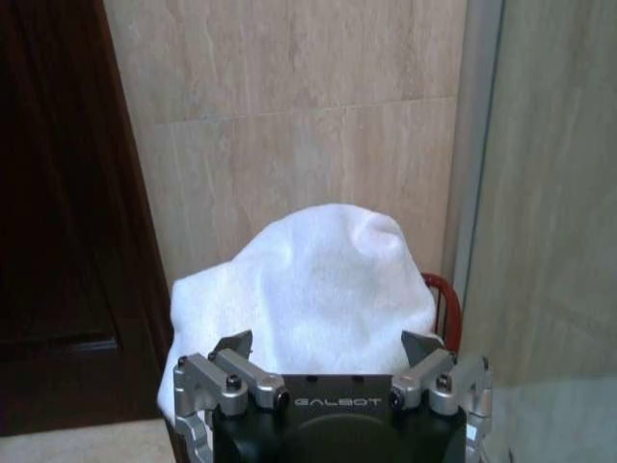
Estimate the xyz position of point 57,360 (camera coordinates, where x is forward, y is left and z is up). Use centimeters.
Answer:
(74.9, 62.5, -22.8)

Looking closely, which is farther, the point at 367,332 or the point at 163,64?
the point at 163,64

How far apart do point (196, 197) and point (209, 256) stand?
0.277 ft

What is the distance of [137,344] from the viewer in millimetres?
740

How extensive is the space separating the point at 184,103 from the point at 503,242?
1.806 feet

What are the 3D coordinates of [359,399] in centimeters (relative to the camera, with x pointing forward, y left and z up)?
(12.8, -1.9, -5.1)

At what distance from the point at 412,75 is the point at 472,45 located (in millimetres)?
84

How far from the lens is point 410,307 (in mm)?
356

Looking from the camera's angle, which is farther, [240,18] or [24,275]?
[24,275]

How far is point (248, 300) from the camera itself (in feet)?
1.165

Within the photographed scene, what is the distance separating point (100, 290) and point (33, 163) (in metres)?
0.228

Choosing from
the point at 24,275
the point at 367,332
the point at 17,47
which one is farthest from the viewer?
the point at 24,275

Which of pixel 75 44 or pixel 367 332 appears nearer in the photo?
pixel 367 332

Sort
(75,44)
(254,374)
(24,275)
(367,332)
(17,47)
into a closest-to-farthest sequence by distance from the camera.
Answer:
(254,374) → (367,332) → (75,44) → (17,47) → (24,275)

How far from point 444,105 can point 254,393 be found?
1.524 ft

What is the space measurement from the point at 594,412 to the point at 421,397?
1.078 feet

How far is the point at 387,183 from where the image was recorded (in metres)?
0.518

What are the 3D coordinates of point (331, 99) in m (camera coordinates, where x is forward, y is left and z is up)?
(0.472, -0.026, 0.153)

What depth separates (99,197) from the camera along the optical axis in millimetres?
615

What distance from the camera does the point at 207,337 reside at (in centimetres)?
33.7

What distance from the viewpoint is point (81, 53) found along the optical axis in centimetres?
42.4

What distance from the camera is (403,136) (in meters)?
0.494

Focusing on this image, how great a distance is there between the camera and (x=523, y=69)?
42.9 cm
